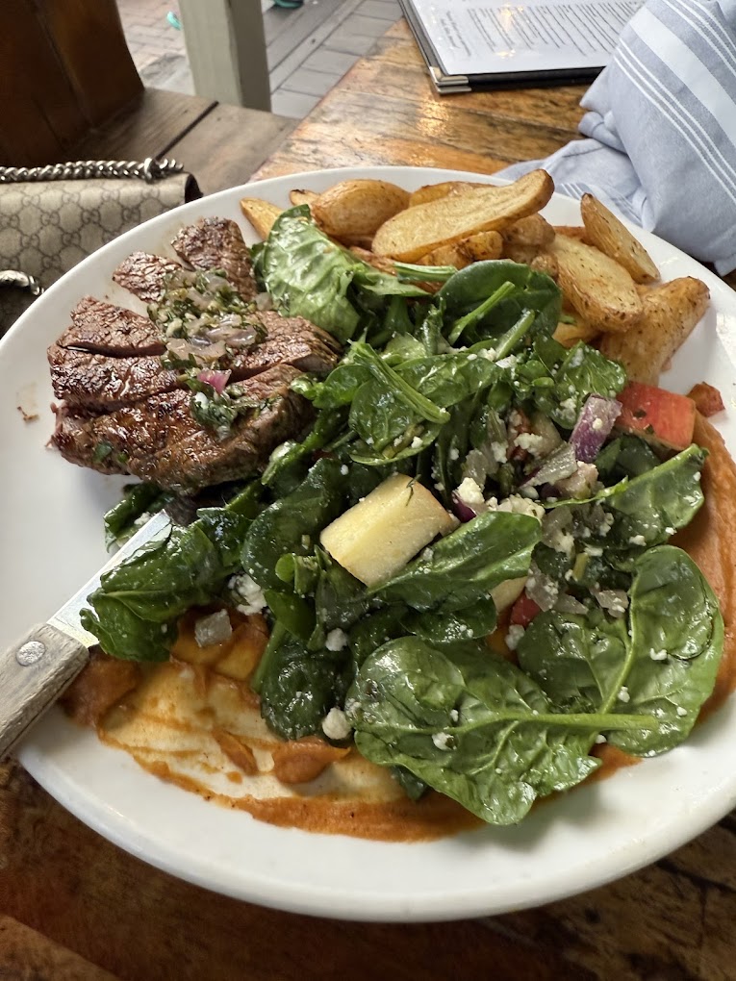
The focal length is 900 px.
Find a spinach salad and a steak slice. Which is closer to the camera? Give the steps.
Spinach salad: pixel (491, 550), depth: about 29.4 cm
Steak slice: pixel (184, 440), depth: about 32.5 cm
Comparison: 29.4 < 32.5
Closer: spinach salad
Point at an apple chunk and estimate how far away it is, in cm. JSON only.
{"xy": [386, 529], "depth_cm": 29.9}
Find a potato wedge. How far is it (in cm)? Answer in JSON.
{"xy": [461, 215], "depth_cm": 38.4}
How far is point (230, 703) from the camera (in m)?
0.308
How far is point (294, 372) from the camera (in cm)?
33.9
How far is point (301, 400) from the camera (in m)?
0.336
